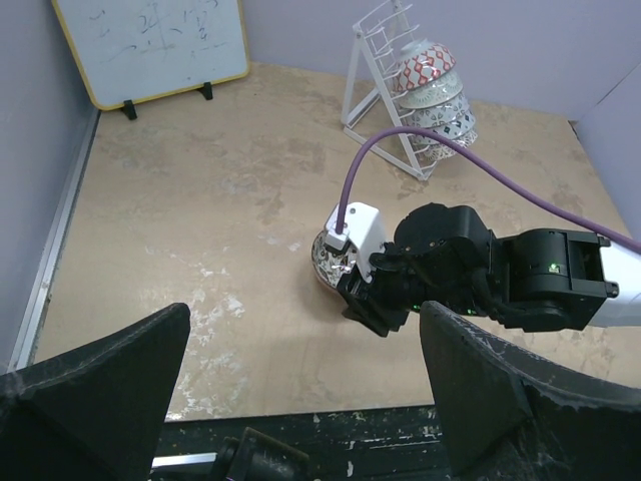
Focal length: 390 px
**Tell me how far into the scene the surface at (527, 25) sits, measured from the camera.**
About 83.0cm

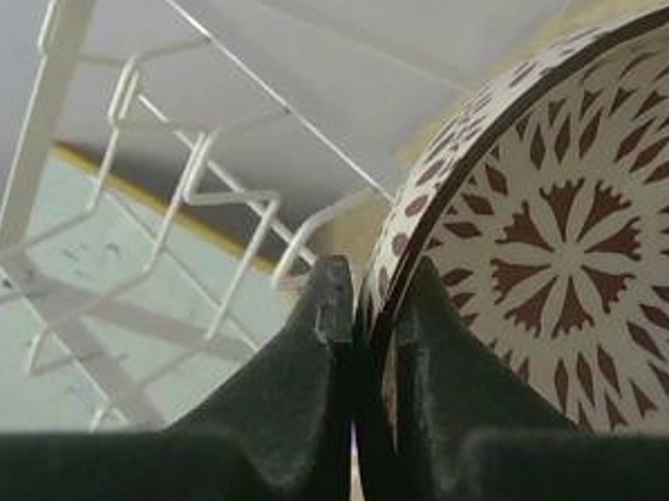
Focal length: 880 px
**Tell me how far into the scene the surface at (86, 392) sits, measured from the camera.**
About 67.2cm

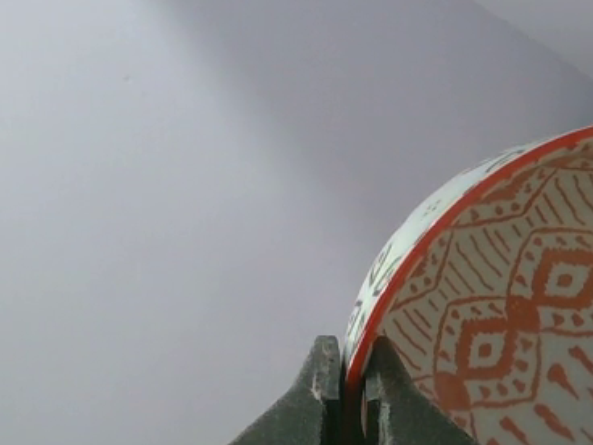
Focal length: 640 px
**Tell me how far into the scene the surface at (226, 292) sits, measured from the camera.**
About 77.4cm

